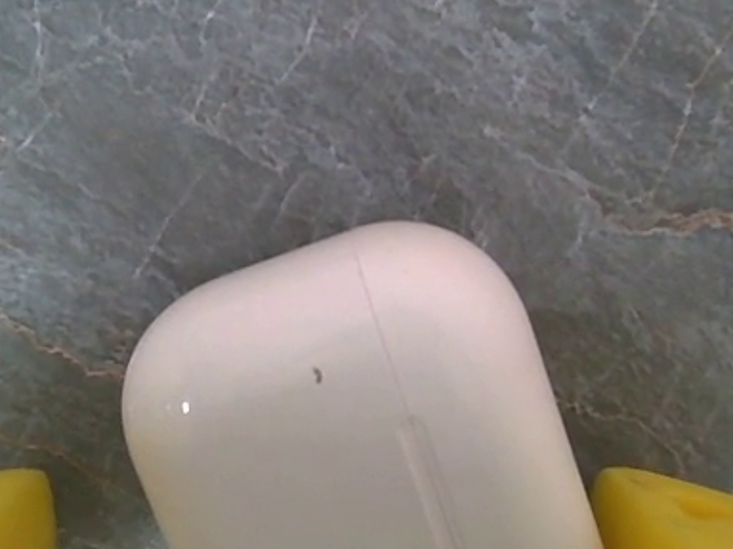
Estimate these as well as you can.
How far does point (75, 528) lie from the point of view of this shot? Measure in cm. Format: JSON

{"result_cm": 9.5}

If you measured from the camera, how much farther would point (92, 530) be than point (306, 488)? Measure in cm. Format: JSON

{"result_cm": 2.1}

How far apart are point (669, 456) and point (306, 488) in real space, point to point? Measure in cm. Format: JSON

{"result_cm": 4.9}

Estimate the distance that separates point (58, 412) and point (546, 147). Measure in cm. Format: JSON

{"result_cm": 6.8}

the depth at point (669, 456)? Measure in cm. Format: JSON

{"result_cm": 9.7}

Of point (58, 412) and point (291, 349), which one is farther from the camera? Format: JSON

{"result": "point (58, 412)"}

How distant is point (291, 349) from point (75, 528)? Measure in cm. Format: JSON

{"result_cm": 4.6}

